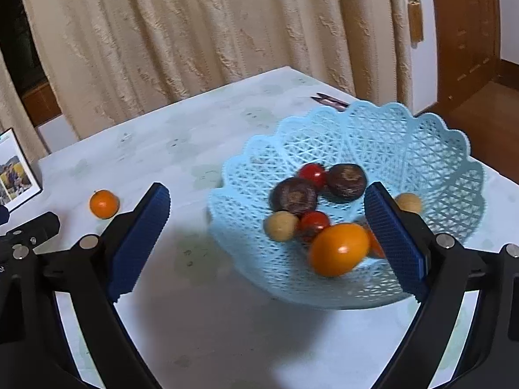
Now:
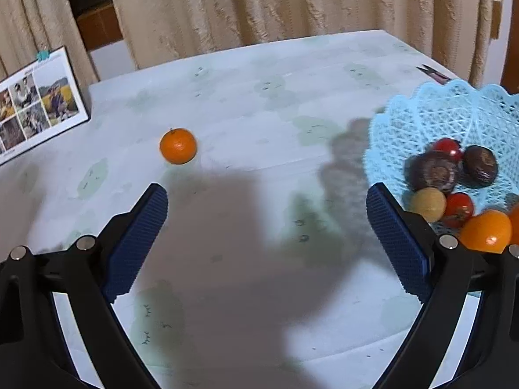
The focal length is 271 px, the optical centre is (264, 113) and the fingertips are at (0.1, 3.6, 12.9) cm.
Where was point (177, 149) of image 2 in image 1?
[101, 207]
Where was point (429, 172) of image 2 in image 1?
[286, 198]
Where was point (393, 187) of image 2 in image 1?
[253, 214]
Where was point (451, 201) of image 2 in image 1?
[303, 220]
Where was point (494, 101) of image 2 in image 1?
[363, 116]
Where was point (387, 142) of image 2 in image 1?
[247, 177]
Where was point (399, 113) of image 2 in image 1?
[260, 150]
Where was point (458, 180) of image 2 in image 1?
[324, 199]
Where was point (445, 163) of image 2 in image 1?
[301, 187]
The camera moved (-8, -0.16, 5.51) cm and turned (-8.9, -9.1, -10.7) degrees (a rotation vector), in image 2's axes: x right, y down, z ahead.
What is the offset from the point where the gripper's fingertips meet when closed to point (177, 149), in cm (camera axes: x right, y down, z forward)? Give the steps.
Same point in image 1: (101, 207)
Lens distortion: too large to triangulate
Depth ≈ 26.1 cm
Right of the camera ≈ -8.7 cm
Down from the camera ≈ 3.7 cm
Offset = (right, down, depth) − fingertips = (-8.7, 3.7, 26.1) − (0.1, 3.6, 12.9) = (-8.8, 0.1, 13.2) cm
Would closing now pinch that exact spot? no
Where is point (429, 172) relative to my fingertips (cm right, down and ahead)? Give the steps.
Same point in image 1: (286, 198)
Lens distortion: too large to triangulate
Depth ≈ 17.0 cm
Right of the camera ≈ 12.2 cm
Down from the camera ≈ 4.4 cm
Offset = (right, down, depth) − fingertips = (12.2, 4.4, 17.0) − (0.1, 3.6, 12.9) = (12.1, 0.8, 4.1) cm
Would closing now pinch that exact spot? no
